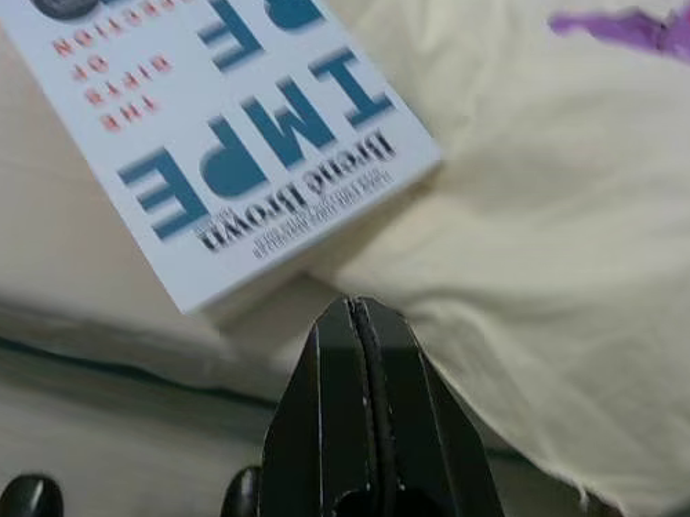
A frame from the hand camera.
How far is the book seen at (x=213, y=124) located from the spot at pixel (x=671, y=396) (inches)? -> I'd say 8.6 inches.
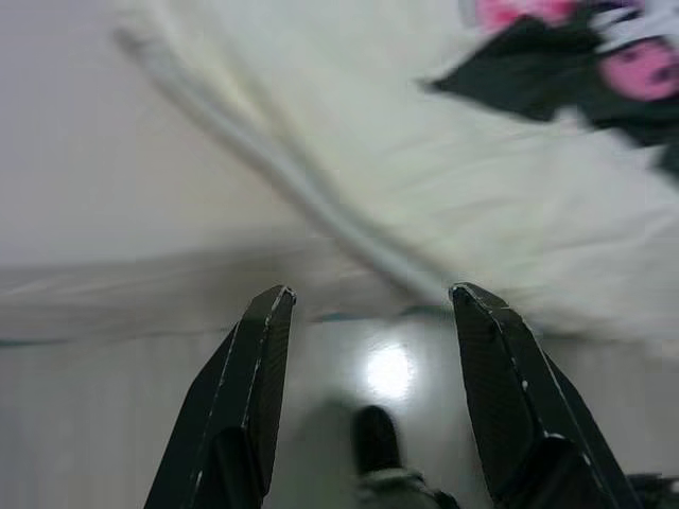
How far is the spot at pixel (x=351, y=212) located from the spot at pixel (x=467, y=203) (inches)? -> I'd say 3.2 inches.
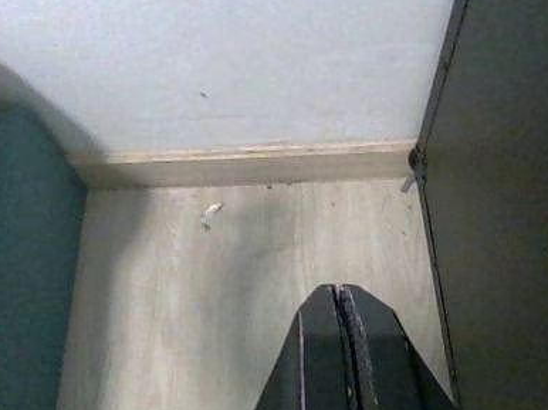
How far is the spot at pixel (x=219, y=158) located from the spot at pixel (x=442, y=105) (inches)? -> I'd say 12.9 inches.
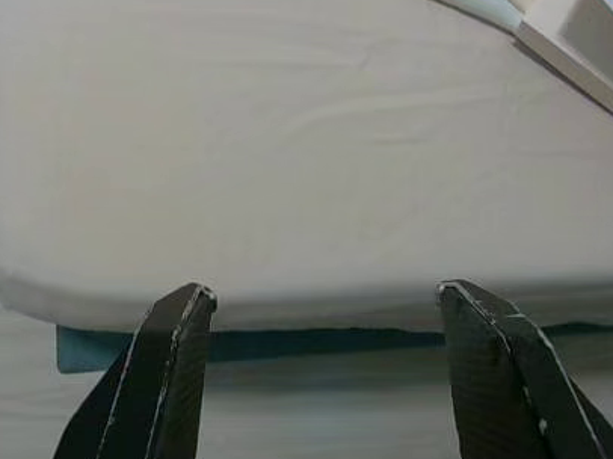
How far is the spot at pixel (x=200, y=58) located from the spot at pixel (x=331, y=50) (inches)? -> I'd say 2.9 inches.
